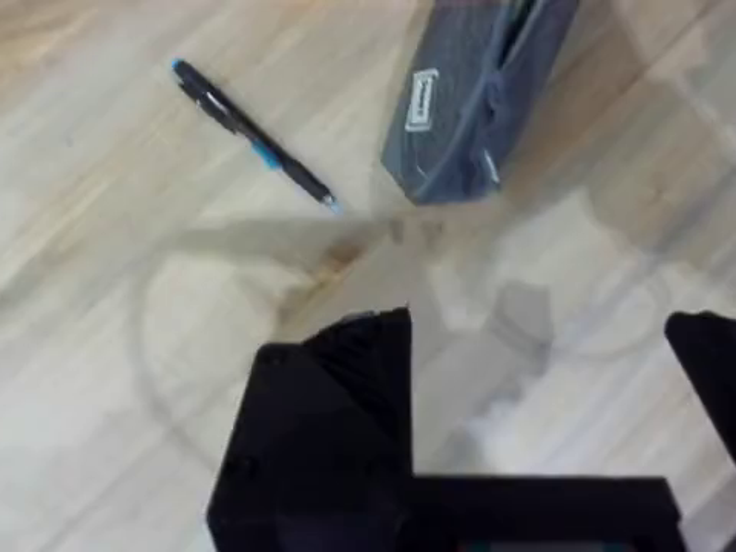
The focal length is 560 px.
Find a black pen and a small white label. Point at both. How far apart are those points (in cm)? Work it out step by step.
Black pen: pixel (197, 86), depth: about 35.8 cm
Small white label: pixel (422, 92), depth: about 34.7 cm
Gap in the image plane: about 14.5 cm
Depth gap = 35.8 - 34.7 = 1.1 cm
Total distance = sqrt(gap in the image plane^2 + depth gap^2) = sqrt(14.5^2 + 1.1^2) = 14.5 cm
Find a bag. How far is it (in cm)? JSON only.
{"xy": [489, 43], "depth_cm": 30.3}
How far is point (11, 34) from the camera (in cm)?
34.9
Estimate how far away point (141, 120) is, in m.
0.36
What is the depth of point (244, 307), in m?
0.37
